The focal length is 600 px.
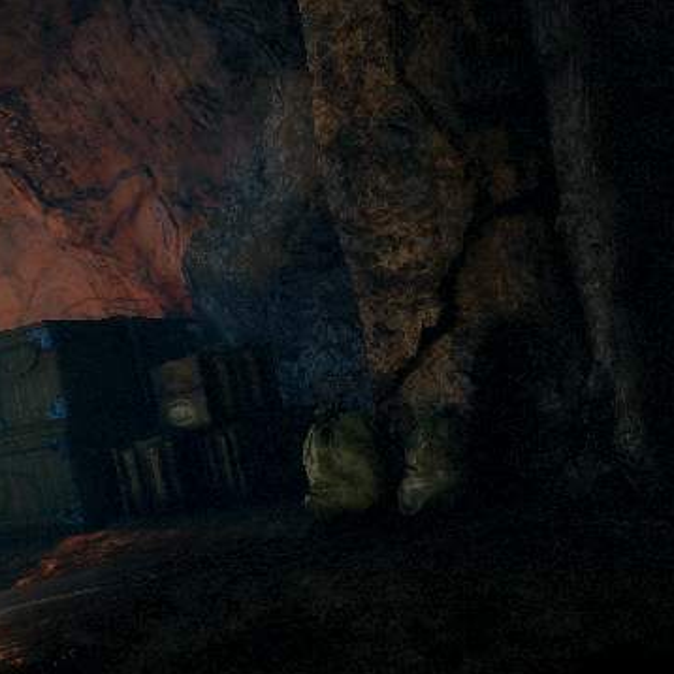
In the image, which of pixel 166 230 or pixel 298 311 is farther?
pixel 166 230

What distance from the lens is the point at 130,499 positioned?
532 cm

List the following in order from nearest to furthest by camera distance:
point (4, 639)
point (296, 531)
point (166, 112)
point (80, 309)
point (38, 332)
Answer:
point (4, 639) < point (296, 531) < point (38, 332) < point (166, 112) < point (80, 309)

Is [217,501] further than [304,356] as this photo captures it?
No

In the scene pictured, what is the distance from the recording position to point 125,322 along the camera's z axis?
6.14 meters

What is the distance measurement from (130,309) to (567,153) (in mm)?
7713

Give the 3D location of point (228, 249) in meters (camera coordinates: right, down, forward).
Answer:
(-1.21, -0.99, 7.28)

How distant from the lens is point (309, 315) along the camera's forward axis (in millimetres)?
6854

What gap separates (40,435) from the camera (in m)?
5.36

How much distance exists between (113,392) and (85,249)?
11.6ft

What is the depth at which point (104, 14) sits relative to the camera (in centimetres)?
684

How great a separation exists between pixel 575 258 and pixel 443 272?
0.70 meters

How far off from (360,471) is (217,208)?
5231 millimetres

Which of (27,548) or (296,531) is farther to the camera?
(27,548)

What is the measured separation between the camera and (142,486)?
521cm

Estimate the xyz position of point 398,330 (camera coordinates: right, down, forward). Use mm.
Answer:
(383, -32, 3619)

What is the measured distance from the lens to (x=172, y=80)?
23.1ft

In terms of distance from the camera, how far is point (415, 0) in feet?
11.0

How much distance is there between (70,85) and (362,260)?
5.57 m

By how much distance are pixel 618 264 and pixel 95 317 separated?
838cm

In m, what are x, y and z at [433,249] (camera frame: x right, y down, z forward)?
(0.54, -0.47, 3.31)

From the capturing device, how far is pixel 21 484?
5.53m

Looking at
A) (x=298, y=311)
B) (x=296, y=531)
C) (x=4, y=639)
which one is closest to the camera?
(x=4, y=639)
